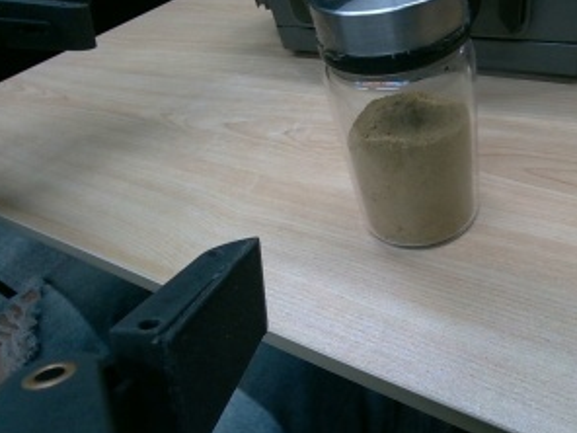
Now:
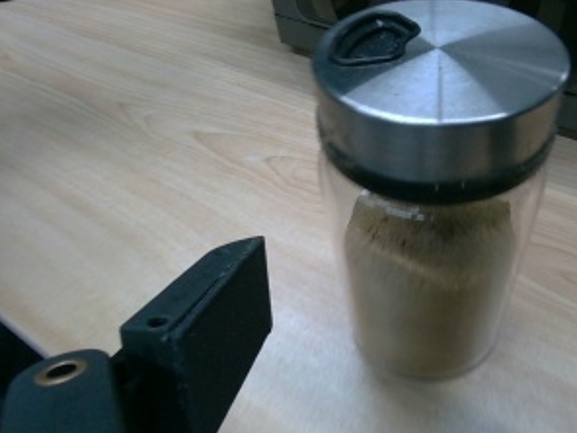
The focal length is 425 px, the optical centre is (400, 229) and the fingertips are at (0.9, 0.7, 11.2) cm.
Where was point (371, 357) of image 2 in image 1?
[381, 238]
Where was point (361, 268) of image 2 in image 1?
[359, 150]
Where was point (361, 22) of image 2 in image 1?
out of view
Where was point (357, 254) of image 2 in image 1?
[357, 143]
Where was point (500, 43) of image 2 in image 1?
out of view
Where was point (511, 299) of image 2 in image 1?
[486, 191]
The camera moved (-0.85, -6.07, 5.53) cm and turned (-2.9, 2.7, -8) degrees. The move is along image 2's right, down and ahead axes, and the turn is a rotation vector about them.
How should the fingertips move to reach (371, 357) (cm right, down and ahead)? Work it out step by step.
Match in image 1: (381, 238)
Lens distortion: small
Without the rotation = (381, 238) rotated by (2.9, -2.7, 8) degrees = (361, 212)
Shift in y = 212 - 357 = -145 px
Pixels from centre = 212 - 229 = -17 px
Depth = (focal length × move down - pixels from centre × move ahead) / shift = (425 × (-6.07) - (-17) × 5.53) / (-145) = (-2579.75 - (-94.01)) / (-145) = -2485.74 / (-145) = 17.1 cm
Right of the camera = (x - centre x) × depth / focal length = (371 - 400) × 17.1 / 425 = -1.2 cm
Down from the camera = (y - centre y) × depth / focal length = (357 - 229) × 17.1 / 425 = 5.2 cm
From the fingertips = (right, down, depth) - fingertips = (-1.2, 5.2, 17.1) - (0.9, 0.7, 11.2) = (-2.1, 4.5, 5.9) cm
Would the fingertips close on that exact spot? no
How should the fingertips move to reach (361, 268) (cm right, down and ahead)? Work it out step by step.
Match in image 1: (359, 150)
Lens distortion: small
Without the rotation = (359, 150) rotated by (2.9, -2.7, 8) degrees = (351, 121)
Shift in y = 121 - 268 = -147 px
Pixels from centre = 121 - 229 = -108 px
Depth = (focal length × move down - pixels from centre × move ahead) / shift = (425 × (-6.07) - (-108) × 5.53) / (-147) = (-2579.75 - (-597.24)) / (-147) = -1982.51 / (-147) = 13.5 cm
Right of the camera = (x - centre x) × depth / focal length = (361 - 400) × 13.5 / 425 = -1.2 cm
Down from the camera = (y - centre y) × depth / focal length = (268 - 229) × 13.5 / 425 = 1.2 cm
From the fingertips = (right, down, depth) - fingertips = (-1.2, 1.2, 13.5) - (0.9, 0.7, 11.2) = (-2.1, 0.5, 2.3) cm
Would the fingertips close on that exact spot? no
